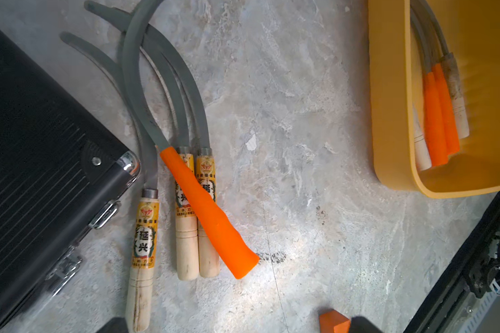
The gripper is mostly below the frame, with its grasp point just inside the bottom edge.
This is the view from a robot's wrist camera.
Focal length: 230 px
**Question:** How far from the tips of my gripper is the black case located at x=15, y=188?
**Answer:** 18.0 centimeters

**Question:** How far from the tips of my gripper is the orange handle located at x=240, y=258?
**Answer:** 13.8 centimeters

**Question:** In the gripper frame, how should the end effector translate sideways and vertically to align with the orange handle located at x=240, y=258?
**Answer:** right by 0.3 centimeters / down by 7.1 centimeters

